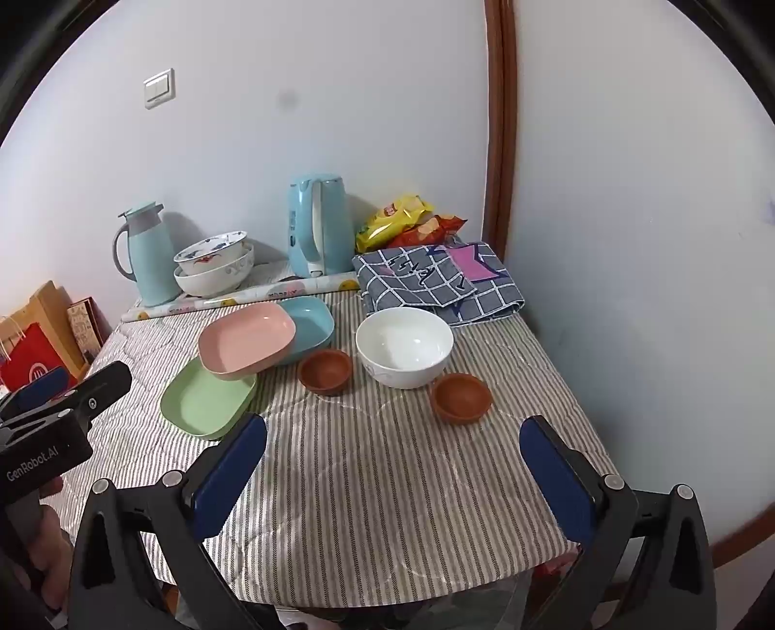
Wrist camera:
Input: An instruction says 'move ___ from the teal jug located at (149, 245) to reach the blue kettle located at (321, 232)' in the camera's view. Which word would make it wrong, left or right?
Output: Left
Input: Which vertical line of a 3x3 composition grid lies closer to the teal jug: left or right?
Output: Left
